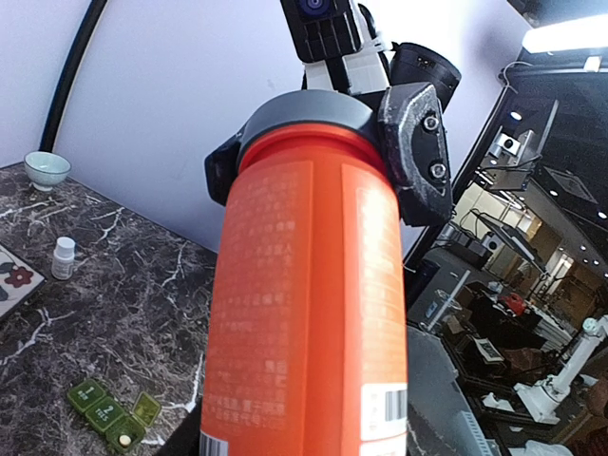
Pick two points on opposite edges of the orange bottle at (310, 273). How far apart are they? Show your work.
Actual size: about 4.5 cm
Endpoints: (217, 273), (401, 273)
Size in pixels = 401 - 217 = 184 px
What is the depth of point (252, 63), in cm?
66.0
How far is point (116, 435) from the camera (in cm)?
25.4
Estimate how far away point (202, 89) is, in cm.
68.0
